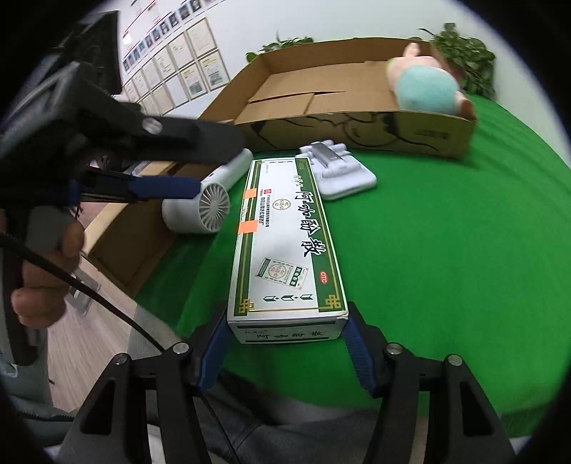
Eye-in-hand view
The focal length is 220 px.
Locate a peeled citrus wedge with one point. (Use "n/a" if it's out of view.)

n/a

